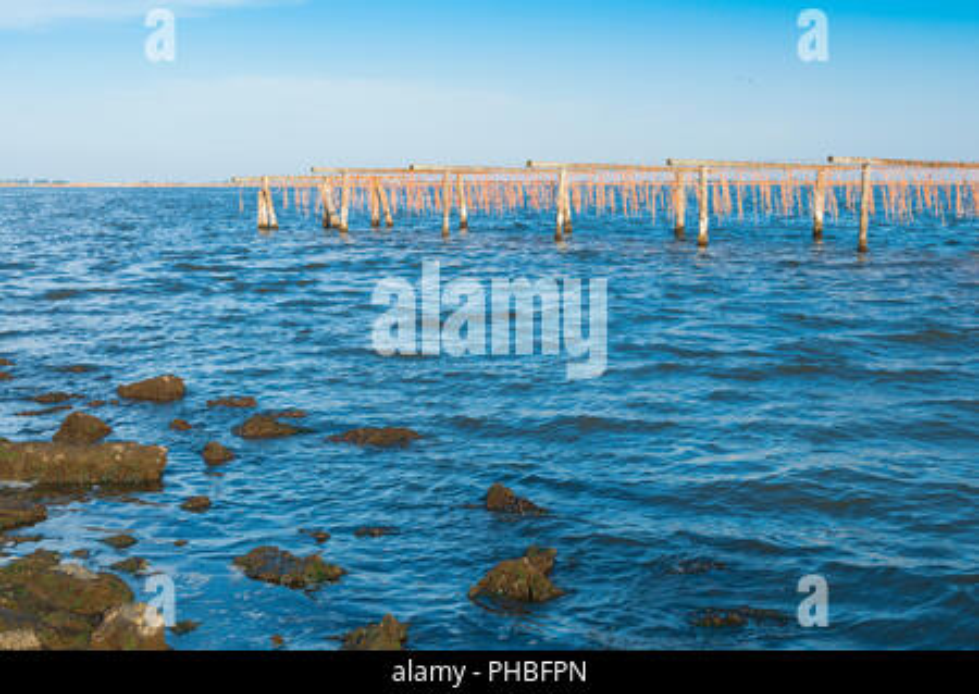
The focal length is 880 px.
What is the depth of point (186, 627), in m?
7.123
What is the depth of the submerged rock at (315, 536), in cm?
933.6
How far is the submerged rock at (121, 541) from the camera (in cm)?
889.1
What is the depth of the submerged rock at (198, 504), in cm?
1010.9
